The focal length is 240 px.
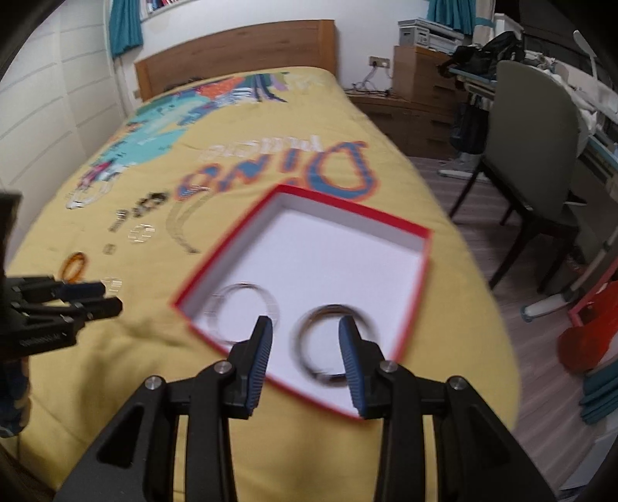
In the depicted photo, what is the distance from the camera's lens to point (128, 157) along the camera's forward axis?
58.6cm

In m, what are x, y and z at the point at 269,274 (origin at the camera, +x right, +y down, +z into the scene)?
(-0.040, 0.016, 0.263)

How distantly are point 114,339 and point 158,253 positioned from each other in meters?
0.136

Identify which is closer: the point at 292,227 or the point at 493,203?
the point at 292,227

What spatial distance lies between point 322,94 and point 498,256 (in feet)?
3.848

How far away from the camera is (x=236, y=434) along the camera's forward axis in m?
0.153

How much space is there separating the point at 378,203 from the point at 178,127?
84.4 cm

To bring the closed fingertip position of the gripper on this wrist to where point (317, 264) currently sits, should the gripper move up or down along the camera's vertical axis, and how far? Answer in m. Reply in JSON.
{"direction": "up", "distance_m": 0.032}

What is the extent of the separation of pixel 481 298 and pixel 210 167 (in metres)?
0.514

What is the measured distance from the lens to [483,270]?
832 millimetres

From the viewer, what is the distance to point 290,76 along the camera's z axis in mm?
1053

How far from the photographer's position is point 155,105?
1078mm

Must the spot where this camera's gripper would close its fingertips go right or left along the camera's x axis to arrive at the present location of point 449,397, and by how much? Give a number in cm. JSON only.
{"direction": "right", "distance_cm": 4.5}

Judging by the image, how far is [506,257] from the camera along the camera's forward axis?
0.602 metres

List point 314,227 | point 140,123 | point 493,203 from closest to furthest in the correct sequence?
point 314,227 → point 140,123 → point 493,203

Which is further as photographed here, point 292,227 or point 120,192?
point 120,192

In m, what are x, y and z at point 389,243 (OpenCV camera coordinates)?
(0.103, -0.020, 0.277)

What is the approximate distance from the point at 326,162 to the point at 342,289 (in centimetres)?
27.4

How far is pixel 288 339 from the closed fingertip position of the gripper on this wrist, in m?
0.096

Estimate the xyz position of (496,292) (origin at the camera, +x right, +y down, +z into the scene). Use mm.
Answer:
(809, 136, 757)

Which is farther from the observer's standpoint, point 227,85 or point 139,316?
point 227,85

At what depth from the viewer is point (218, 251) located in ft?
0.821

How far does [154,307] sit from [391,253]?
28.8 cm

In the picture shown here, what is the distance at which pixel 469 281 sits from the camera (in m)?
0.243

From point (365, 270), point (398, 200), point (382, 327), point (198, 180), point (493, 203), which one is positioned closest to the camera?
point (382, 327)

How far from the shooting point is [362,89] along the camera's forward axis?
4.565 feet

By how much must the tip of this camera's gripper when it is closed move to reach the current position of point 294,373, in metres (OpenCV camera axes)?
(-0.011, 0.064, 0.064)
